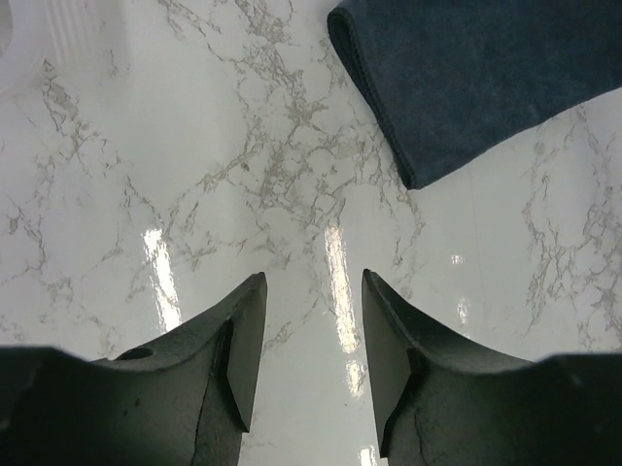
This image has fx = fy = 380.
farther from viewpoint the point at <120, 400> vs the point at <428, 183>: point at <428, 183>
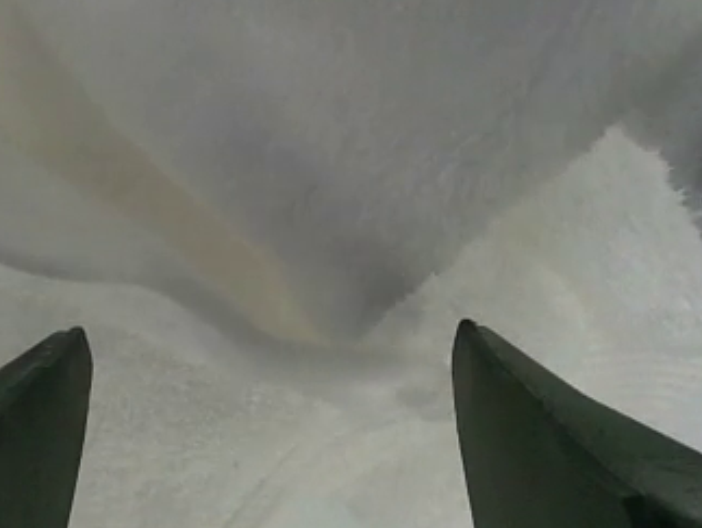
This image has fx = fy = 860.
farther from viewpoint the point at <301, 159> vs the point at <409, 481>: point at <409, 481>
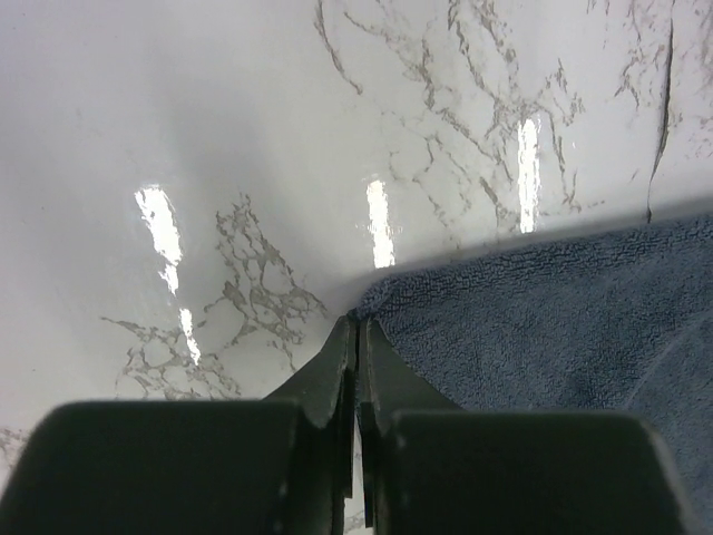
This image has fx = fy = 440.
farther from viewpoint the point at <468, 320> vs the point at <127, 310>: point at <468, 320>
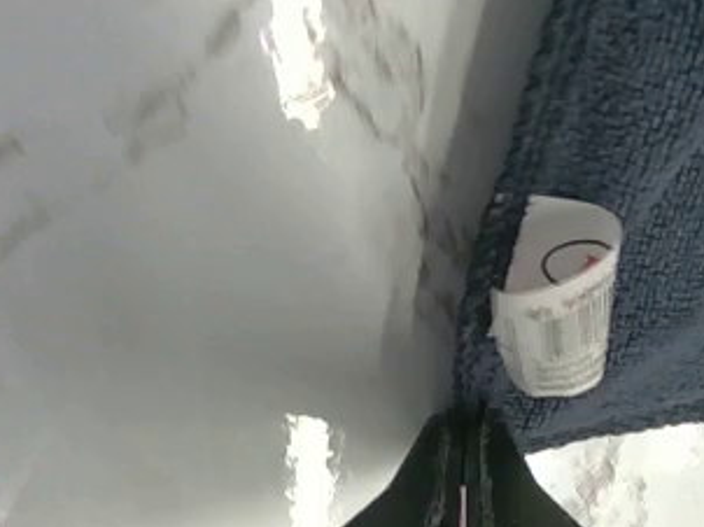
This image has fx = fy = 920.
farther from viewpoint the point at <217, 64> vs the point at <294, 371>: point at <294, 371>
